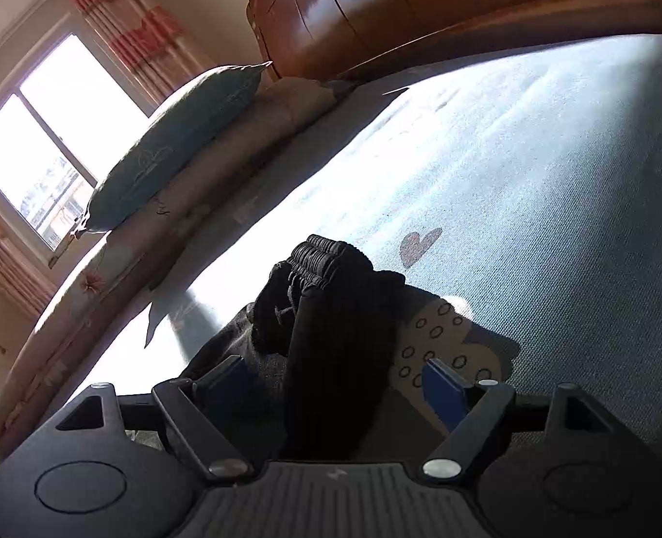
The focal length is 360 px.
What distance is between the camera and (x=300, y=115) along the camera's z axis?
925 mm

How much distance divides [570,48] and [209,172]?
0.86m

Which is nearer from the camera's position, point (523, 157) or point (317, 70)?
point (523, 157)

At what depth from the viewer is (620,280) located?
141 millimetres

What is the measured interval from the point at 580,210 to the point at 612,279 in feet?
0.20

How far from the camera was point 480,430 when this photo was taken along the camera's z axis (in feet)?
0.22

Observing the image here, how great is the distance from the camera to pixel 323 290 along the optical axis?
21.5 centimetres

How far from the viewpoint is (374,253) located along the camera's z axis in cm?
30.6

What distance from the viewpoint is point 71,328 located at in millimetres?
913

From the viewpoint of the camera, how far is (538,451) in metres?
0.06

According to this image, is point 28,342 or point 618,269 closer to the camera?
point 618,269

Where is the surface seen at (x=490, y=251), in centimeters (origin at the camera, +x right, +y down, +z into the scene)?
(10.4, -1.2, 22.1)

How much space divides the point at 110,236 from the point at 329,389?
95.9 centimetres

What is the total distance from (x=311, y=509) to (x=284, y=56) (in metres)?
1.49

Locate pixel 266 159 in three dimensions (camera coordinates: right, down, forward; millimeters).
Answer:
(-183, -310, 984)

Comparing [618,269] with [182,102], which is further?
[182,102]

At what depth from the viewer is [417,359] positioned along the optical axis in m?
0.20
